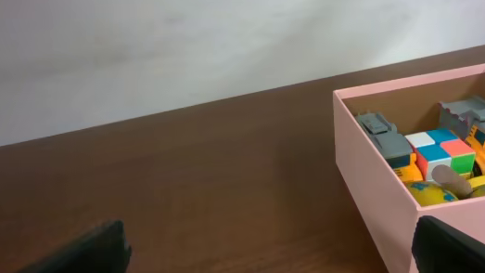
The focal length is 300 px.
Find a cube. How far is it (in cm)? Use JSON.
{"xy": [456, 149], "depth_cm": 30.4}
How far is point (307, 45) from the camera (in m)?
0.607
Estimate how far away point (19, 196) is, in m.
0.432
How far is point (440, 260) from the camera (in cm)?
8.1
